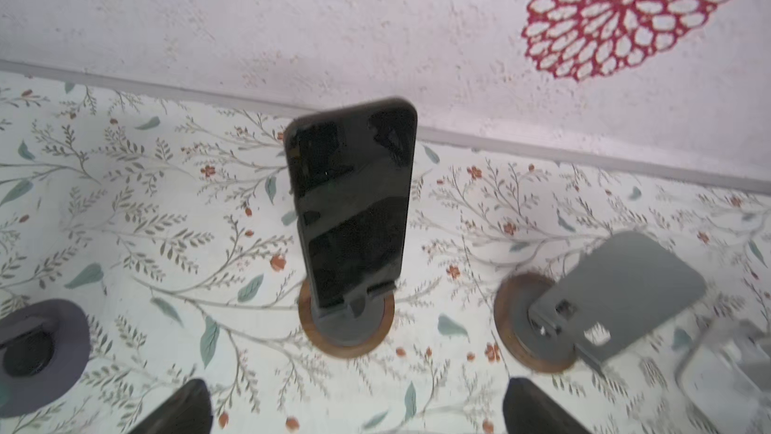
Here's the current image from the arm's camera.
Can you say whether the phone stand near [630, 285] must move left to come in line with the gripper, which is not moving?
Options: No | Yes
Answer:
Yes
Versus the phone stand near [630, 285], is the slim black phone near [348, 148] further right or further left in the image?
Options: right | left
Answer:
left
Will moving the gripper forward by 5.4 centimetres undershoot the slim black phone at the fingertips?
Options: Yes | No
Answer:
Yes
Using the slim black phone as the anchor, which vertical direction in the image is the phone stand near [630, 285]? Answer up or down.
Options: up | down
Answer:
down
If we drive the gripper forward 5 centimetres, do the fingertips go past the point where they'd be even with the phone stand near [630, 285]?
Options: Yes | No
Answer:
No
